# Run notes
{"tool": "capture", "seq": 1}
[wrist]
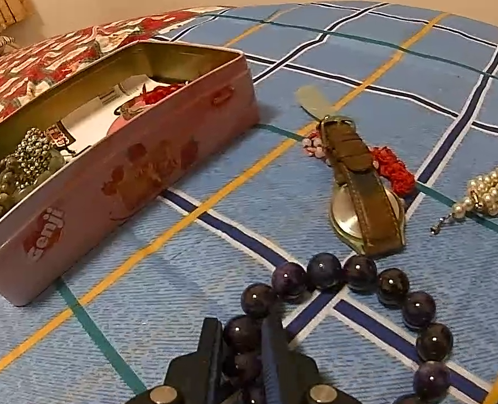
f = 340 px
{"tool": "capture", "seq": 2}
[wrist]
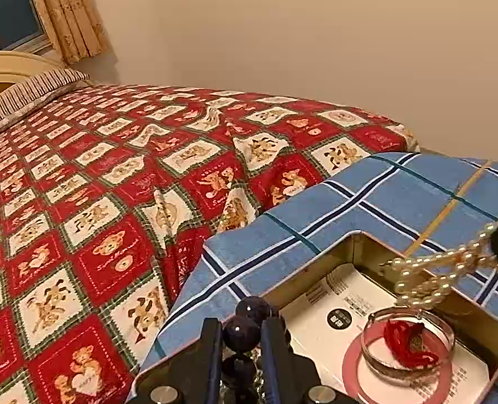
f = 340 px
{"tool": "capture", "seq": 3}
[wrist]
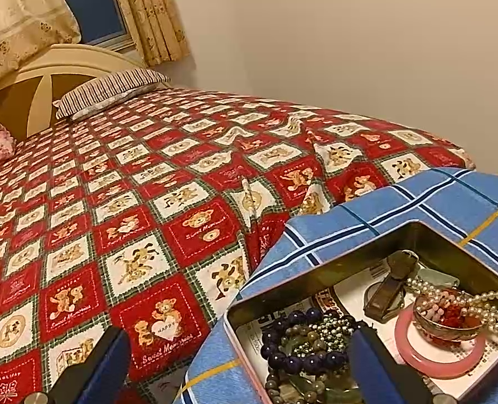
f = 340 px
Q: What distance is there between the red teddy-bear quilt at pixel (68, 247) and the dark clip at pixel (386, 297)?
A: 0.435 metres
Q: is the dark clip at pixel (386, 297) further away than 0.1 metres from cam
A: yes
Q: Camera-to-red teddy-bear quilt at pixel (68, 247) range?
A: 0.461 metres
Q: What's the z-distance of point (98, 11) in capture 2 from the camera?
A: 1.823 metres
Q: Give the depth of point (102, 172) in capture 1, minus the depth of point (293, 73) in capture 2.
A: -1.468 metres
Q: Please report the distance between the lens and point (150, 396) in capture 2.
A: 0.071 metres
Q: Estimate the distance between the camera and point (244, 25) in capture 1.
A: 0.354 metres
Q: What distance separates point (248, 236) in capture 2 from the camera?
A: 0.307 metres
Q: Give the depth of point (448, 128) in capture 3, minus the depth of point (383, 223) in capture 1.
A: 1.167 metres
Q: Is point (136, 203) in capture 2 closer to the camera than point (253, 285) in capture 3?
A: no
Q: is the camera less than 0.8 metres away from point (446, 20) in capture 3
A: no
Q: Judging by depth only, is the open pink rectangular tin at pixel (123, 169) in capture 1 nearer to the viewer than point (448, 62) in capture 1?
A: yes
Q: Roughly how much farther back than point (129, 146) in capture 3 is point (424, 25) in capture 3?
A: 0.247 metres
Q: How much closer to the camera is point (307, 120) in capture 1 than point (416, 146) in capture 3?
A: 0.325 metres
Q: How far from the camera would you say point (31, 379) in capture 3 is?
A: 0.271 metres
